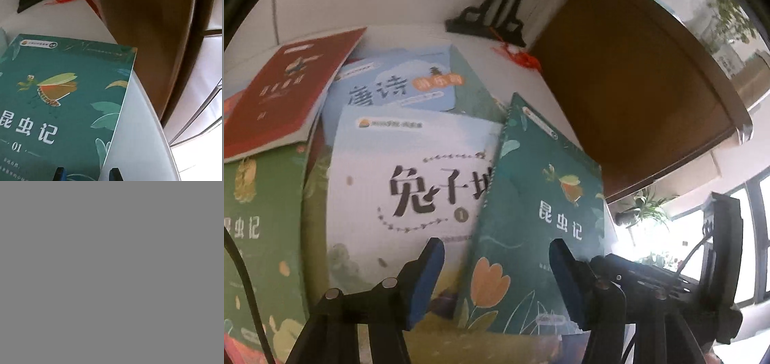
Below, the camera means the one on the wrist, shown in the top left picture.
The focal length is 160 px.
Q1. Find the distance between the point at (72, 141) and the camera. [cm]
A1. In camera coordinates, the point at (72, 141) has a depth of 12.5 cm.

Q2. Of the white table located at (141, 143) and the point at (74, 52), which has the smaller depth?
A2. Of the white table located at (141, 143) and the point at (74, 52), the lower depth value goes to the white table located at (141, 143).

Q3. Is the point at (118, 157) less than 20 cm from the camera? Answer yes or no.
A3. yes

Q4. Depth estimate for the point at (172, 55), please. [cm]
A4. The point at (172, 55) is at a depth of 14.8 cm.

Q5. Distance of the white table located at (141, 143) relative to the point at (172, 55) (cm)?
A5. A straight line from the point at (172, 55) to the white table located at (141, 143) would be 9.0 cm long.

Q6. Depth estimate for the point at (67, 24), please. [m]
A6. The distance from the camera to the point at (67, 24) is 0.233 m.

